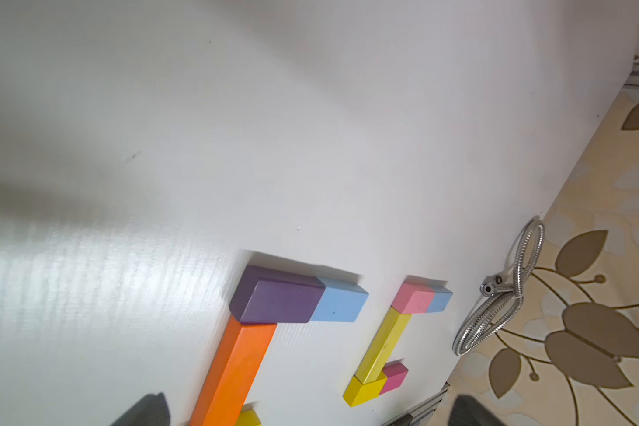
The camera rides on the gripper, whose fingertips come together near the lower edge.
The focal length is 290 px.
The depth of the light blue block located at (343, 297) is 22.5 centimetres.
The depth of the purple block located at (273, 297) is 17.6 centimetres.
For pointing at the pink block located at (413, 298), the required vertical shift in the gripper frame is down.
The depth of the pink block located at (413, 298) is 31.1 centimetres.
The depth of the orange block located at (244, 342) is 17.9 centimetres.
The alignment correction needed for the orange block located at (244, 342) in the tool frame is 4.0 centimetres to the left and 4.3 centimetres down.
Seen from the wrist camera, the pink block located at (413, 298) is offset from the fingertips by 11.0 centimetres to the right.
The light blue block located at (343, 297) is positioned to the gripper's right.
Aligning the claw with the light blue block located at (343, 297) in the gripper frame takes 2.6 centimetres to the right and 4.7 centimetres down.
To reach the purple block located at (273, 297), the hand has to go left.
